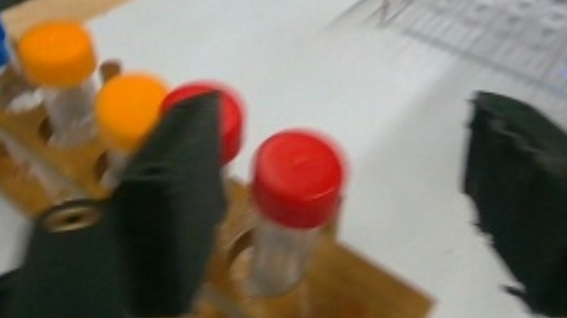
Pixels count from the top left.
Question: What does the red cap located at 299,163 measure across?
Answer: 19 millimetres

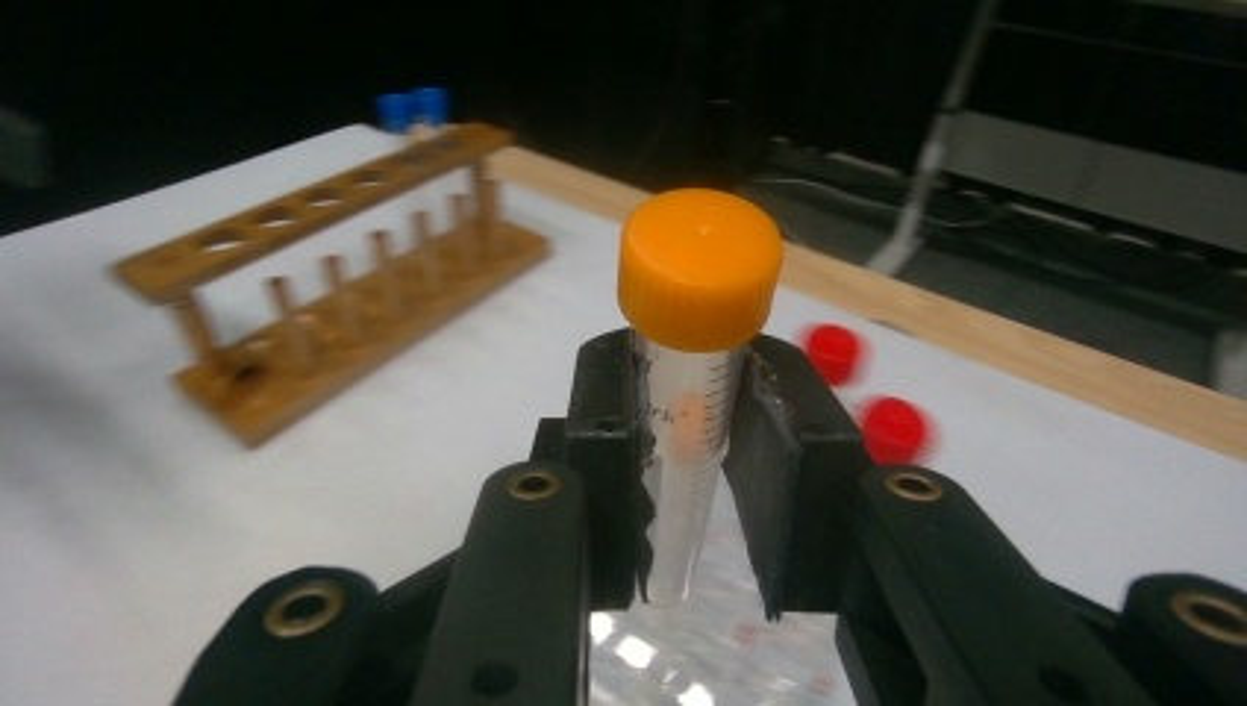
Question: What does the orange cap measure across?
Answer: 16 millimetres

